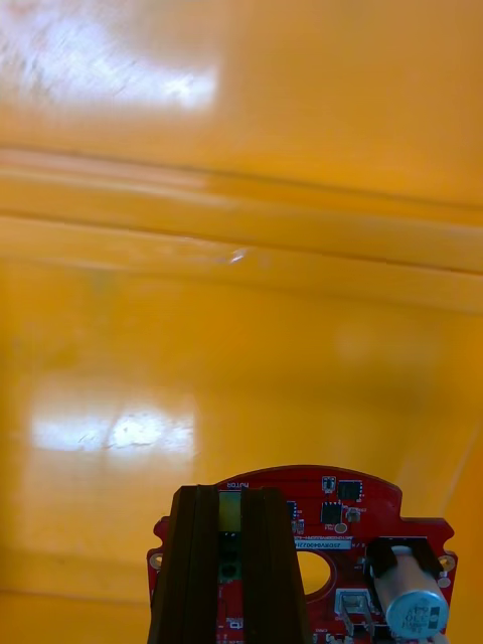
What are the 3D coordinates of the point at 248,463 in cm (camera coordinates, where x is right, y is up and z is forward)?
(1.0, -9.3, 24.3)

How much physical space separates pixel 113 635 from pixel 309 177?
1.080 ft

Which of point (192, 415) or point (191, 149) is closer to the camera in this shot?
point (191, 149)

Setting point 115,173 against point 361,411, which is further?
point 361,411

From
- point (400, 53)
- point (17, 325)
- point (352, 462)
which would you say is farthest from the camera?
point (352, 462)

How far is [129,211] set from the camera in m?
0.131

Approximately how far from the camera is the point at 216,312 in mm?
210

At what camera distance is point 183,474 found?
246 millimetres

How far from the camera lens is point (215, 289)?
8.08 inches

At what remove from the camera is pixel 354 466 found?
0.242m

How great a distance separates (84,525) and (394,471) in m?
0.206

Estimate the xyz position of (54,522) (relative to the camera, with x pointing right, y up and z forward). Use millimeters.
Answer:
(-119, -141, 263)

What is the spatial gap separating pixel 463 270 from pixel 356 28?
0.113 meters

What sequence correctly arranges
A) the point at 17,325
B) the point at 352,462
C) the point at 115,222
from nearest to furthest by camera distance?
the point at 115,222 → the point at 17,325 → the point at 352,462

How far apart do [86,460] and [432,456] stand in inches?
8.39

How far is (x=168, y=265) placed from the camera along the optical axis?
136mm

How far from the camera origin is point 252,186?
0.187 meters

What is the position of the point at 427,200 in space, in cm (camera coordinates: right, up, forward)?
(9.3, 5.3, 18.8)

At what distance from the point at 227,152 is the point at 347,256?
84mm

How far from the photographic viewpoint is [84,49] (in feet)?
0.557

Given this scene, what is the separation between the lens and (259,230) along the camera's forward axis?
0.132m

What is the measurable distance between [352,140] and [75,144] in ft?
0.419

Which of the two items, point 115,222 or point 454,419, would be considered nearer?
point 115,222
